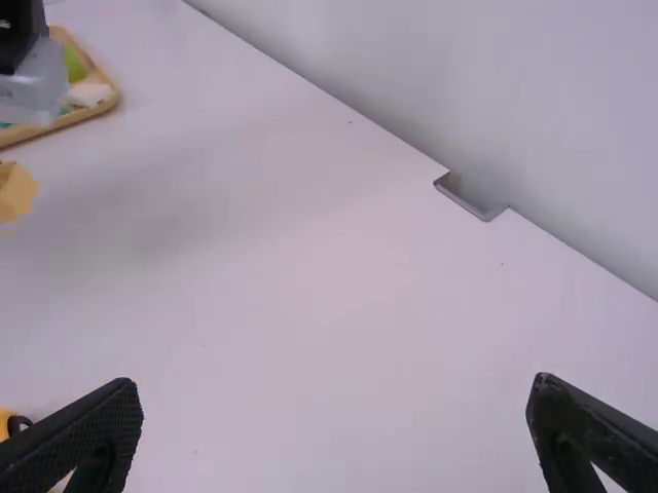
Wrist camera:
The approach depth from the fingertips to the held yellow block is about 158 millimeters.
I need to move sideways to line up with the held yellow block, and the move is 189 millimeters left.
